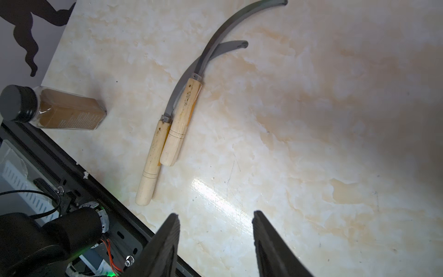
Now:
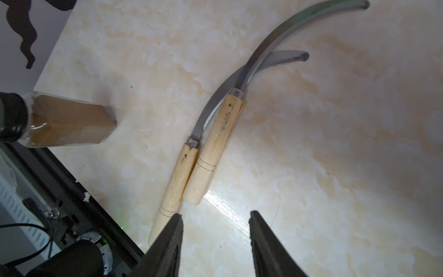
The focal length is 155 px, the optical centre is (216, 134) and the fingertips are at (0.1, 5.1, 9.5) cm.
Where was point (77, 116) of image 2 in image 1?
[74, 104]
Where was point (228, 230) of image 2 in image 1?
[198, 186]
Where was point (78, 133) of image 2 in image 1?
[75, 118]
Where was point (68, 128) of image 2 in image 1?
[67, 113]
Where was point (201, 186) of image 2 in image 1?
[172, 150]
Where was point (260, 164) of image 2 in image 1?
[218, 131]
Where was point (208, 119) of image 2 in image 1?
[176, 99]
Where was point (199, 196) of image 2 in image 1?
[171, 158]
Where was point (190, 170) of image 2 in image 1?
[164, 140]
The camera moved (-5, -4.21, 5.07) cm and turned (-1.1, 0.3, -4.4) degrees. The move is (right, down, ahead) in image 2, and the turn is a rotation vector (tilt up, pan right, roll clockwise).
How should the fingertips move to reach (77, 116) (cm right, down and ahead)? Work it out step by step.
In image 1: (74, 104)
Lens distortion: small
Corrected for the turn = (74, 104) rotated by (1.1, -0.3, 4.4) degrees = (75, 90)
Shift in y = 90 - 116 = -26 px
Pixels from centre = 90 - 134 = -44 px
Depth = (focal length * move down - pixels from centre * move ahead) / shift = (155 * (-4.21) - (-44) * 5.07) / (-26) = (-652.55 - (-223.08)) / (-26) = -429.47 / (-26) = 16.5 cm
Right of the camera = (x - centre x) * depth / focal length = (77 - 216) * 16.5 / 155 = -14.8 cm
Down from the camera = (y - centre y) * depth / focal length = (116 - 134) * 16.5 / 155 = -1.9 cm
From the fingertips = (right, down, depth) - fingertips = (-14.8, -1.9, 16.5) - (0.1, 5.1, 9.5) = (-14.9, -7.0, 7.0) cm
Would the fingertips close on that exact spot? no
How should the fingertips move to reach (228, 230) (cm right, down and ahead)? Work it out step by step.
In image 1: (198, 186)
Lens distortion: small
Corrected for the turn = (198, 186) rotated by (1.1, -0.3, 4.4) degrees = (193, 181)
Shift in y = 181 - 230 = -49 px
Pixels from centre = 181 - 134 = 47 px
Depth = (focal length * move down - pixels from centre * move ahead) / shift = (155 * (-4.21) - 47 * 5.07) / (-49) = (-652.55 - 238.29) / (-49) = -890.84 / (-49) = 18.2 cm
Right of the camera ≈ 1.4 cm
Down from the camera ≈ 10.5 cm
From the fingertips = (right, down, depth) - fingertips = (1.4, 10.5, 18.2) - (0.1, 5.1, 9.5) = (1.3, 5.4, 8.7) cm
Would the fingertips close on that exact spot? no
